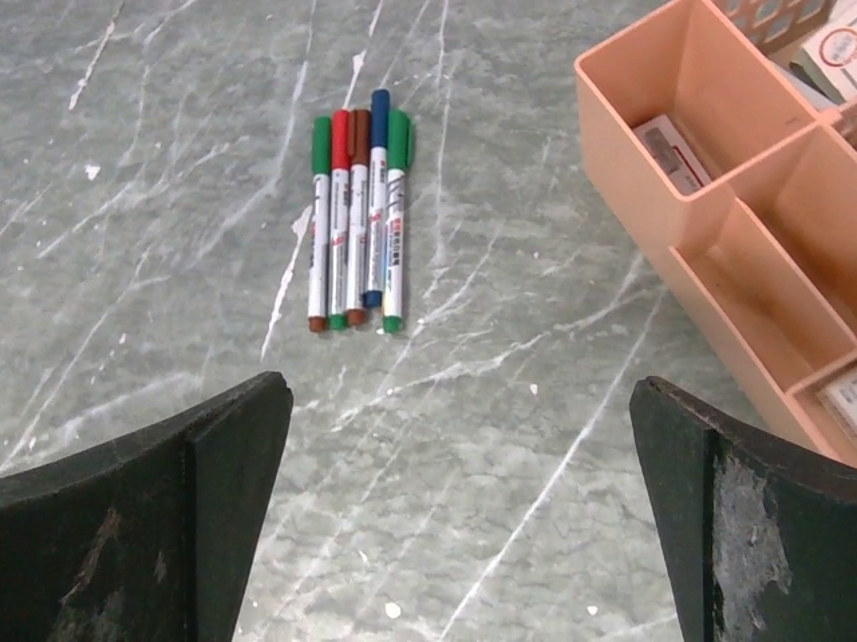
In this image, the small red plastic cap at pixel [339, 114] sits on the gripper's left.
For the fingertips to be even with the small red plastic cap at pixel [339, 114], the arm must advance 252 mm.
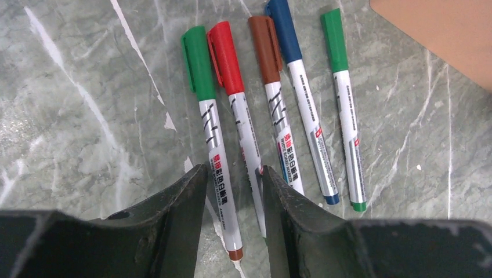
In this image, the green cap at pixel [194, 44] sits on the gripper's left.
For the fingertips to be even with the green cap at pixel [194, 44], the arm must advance 49 mm.
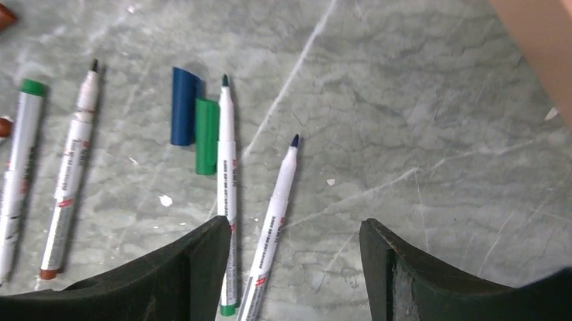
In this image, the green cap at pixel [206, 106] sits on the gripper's left.
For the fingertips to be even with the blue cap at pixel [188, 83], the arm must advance 76 mm.
